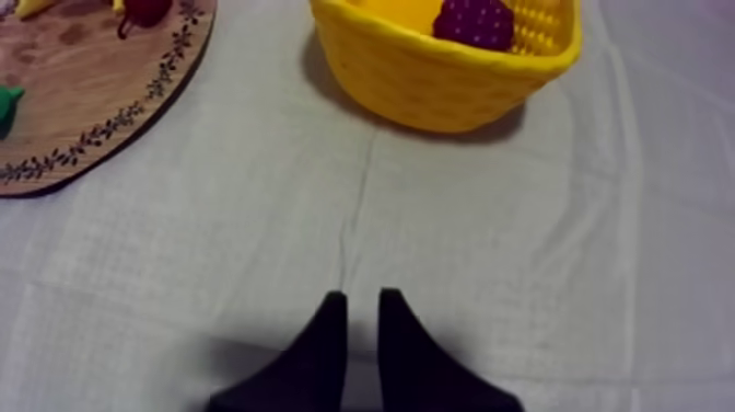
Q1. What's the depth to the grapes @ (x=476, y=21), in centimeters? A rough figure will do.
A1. 28

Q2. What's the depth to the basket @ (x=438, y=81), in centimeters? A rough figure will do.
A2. 23

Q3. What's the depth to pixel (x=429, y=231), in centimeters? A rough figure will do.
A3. 28

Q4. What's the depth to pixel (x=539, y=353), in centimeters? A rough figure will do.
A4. 25

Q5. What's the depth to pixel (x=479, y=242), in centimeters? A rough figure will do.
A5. 28

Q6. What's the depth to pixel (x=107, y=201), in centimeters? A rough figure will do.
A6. 26

